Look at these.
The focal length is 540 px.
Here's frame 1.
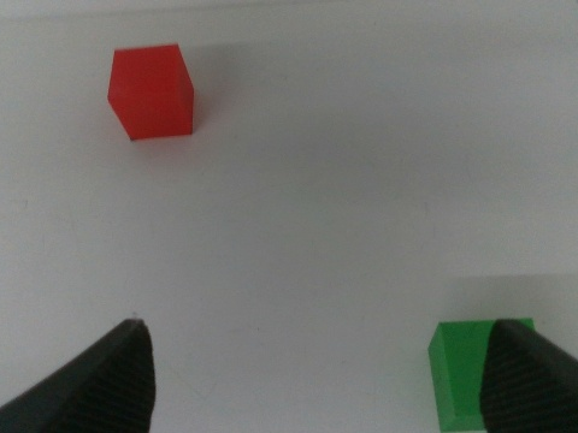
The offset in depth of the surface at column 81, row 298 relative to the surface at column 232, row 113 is -0.073 metres.
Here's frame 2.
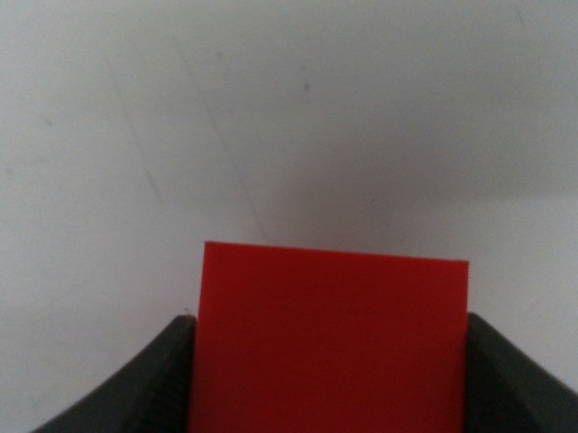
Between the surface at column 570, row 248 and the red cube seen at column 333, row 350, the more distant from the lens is the surface at column 570, row 248.
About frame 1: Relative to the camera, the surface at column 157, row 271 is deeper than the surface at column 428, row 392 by 0.055 metres.
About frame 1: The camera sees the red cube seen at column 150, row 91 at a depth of 0.402 metres.
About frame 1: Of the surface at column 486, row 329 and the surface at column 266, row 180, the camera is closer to the surface at column 486, row 329.
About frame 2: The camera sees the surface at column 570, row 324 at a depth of 0.172 metres.
